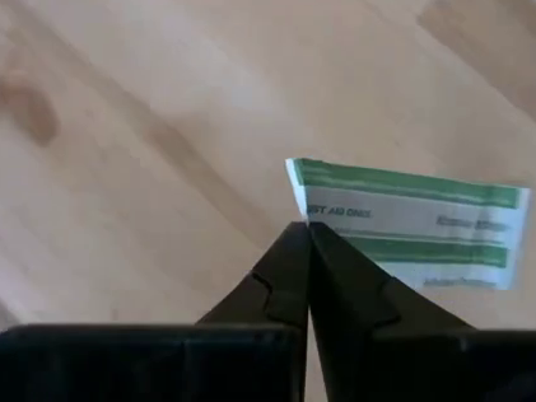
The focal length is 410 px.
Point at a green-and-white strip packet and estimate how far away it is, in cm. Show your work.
Pixel: (410, 227)
Endpoints: (302, 215), (521, 244)
Apparent span = sqrt((521 - 302)^2 + (244 - 215)^2) = 221 px
Real span ≈ 7.2 cm
Depth = focal length * real span / apparent span = 410 * 7.2 / 221 = 13.4 cm
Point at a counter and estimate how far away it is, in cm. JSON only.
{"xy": [120, 96], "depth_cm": 14.9}
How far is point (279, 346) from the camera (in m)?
0.034
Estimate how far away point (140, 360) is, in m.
0.035
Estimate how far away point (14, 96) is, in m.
0.155
